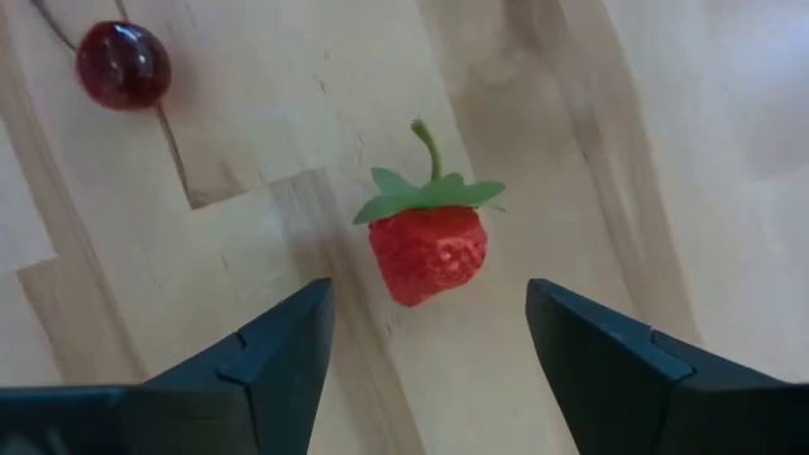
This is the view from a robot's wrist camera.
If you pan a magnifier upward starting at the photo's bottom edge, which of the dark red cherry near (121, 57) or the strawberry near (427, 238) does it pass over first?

the strawberry

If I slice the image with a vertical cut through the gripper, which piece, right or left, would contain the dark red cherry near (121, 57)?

left

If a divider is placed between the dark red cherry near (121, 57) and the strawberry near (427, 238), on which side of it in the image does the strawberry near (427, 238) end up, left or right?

right

